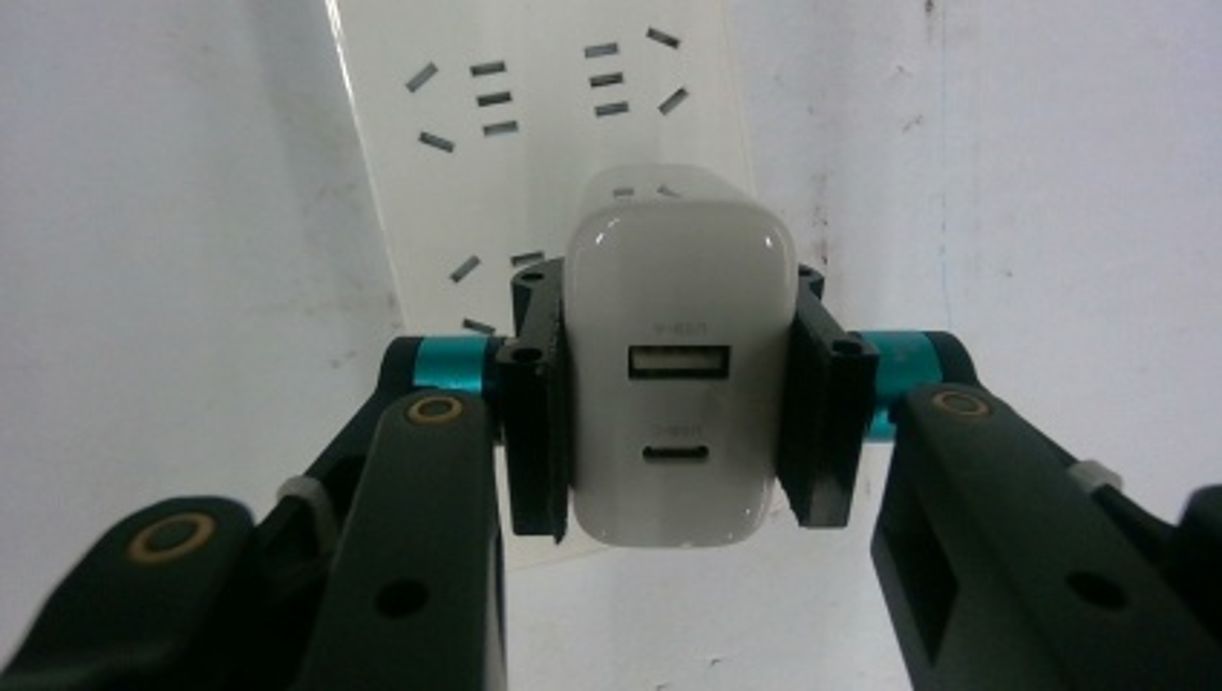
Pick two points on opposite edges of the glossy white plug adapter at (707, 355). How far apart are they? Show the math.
Real size ≈ 3.2 cm
Endpoints: (574, 355), (785, 355)
Apparent size = 785 - 574 = 211 px
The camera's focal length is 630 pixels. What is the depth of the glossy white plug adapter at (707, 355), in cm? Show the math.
Depth = focal length · real size / apparent size = 630 · 3.2 / 211 = 9.6 cm
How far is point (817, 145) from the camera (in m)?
0.18
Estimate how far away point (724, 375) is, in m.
0.10
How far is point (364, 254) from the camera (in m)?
0.17
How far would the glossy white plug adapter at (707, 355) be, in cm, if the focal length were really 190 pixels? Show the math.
Depth = focal length · real size / apparent size = 190 · 3.2 / 211 = 2.9 cm
